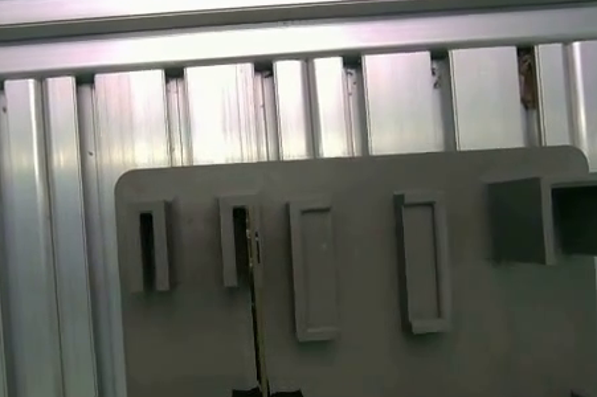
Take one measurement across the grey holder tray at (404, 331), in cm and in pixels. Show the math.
Actual size ≈ 20.6 cm
Edges: (124, 335), (596, 309)
Size in pixels = √((596 - 124)² + (335 - 309)²) = 473 px
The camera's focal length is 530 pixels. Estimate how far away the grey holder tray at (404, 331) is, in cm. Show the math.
Depth = focal length × actual size / size in pixels = 530 × 20.6 / 473 = 23.1 cm
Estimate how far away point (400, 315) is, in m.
0.224
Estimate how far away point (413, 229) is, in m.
0.216
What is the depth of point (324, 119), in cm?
23.3
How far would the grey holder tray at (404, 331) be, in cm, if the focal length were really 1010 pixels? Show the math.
Depth = focal length × actual size / size in pixels = 1010 × 20.6 / 473 = 44.0 cm
